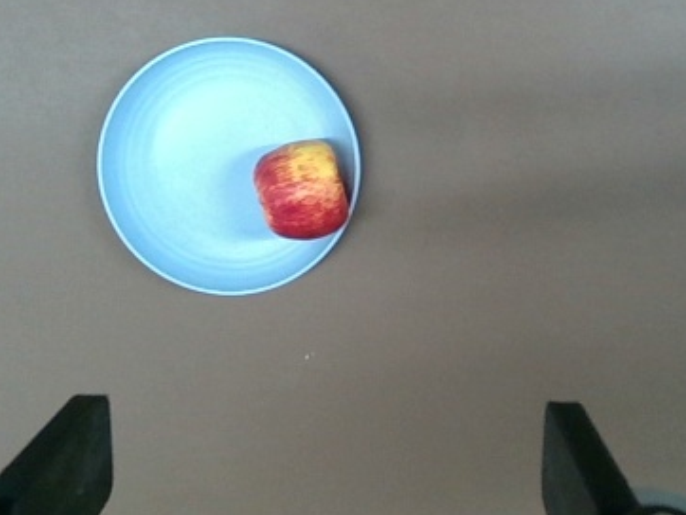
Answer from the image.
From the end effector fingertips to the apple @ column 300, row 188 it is 35.3 centimetres.
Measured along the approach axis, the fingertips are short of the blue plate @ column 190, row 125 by 41.2 centimetres.
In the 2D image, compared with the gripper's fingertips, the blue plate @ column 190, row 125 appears higher.
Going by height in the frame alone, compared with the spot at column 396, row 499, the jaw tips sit higher.
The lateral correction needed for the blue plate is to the left.
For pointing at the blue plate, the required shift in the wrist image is up.
